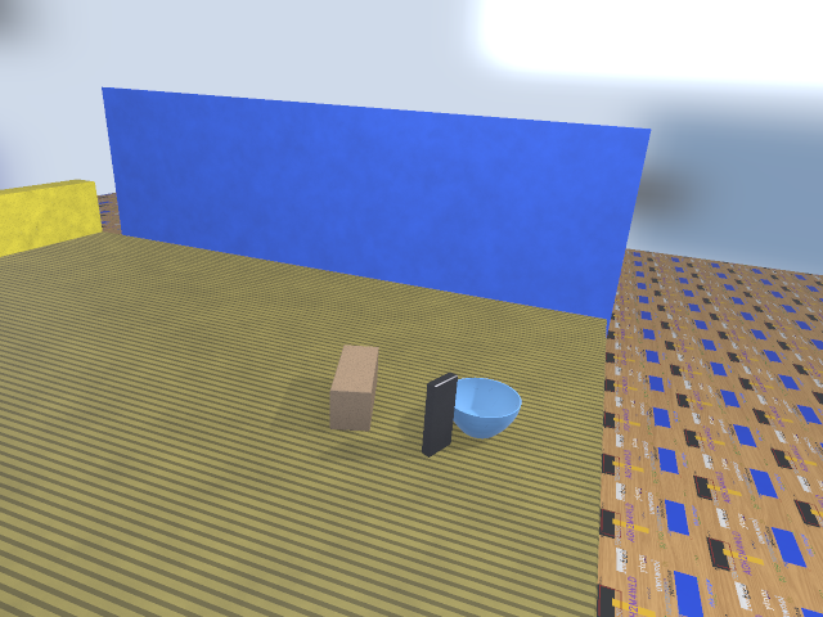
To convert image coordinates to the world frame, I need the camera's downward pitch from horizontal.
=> 22 deg
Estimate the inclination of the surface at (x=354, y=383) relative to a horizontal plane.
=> 0 deg
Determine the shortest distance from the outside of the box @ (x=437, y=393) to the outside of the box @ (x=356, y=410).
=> 67 mm
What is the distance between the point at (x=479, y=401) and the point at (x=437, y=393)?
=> 124 mm
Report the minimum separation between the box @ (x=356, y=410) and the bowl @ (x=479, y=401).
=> 82 mm
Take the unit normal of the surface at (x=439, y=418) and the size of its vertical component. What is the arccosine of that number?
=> 90 deg
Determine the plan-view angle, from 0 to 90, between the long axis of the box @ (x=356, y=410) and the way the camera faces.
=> 0 deg
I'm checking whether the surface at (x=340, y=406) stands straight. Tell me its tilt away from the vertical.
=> 0 deg
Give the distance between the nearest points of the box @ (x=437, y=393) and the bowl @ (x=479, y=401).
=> 6 mm
